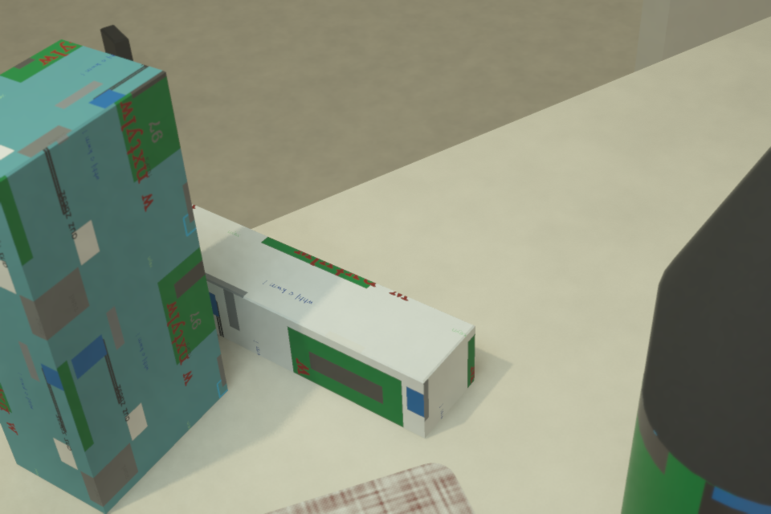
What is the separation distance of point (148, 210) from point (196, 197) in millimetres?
1819

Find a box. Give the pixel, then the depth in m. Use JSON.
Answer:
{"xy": [335, 325], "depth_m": 0.505}

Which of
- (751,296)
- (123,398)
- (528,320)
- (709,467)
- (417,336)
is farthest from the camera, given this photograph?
(528,320)

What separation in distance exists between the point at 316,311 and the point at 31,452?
0.477 feet

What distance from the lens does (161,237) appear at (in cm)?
44.3

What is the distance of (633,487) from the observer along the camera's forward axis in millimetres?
329

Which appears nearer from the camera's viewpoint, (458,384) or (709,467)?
(709,467)

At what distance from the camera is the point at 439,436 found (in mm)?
499

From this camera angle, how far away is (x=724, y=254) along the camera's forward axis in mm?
265

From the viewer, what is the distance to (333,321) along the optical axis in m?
0.507

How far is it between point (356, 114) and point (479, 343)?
194.6cm

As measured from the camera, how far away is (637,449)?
1.050ft

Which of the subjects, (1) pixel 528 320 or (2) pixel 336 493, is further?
(1) pixel 528 320

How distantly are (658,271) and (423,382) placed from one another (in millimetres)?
181

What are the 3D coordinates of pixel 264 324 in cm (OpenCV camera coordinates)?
(-6.0, 3.3, 52.6)

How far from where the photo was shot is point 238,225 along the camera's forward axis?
22.42 inches

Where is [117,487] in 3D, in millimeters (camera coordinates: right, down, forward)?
(-120, 104, 472)

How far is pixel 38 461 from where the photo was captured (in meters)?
0.478
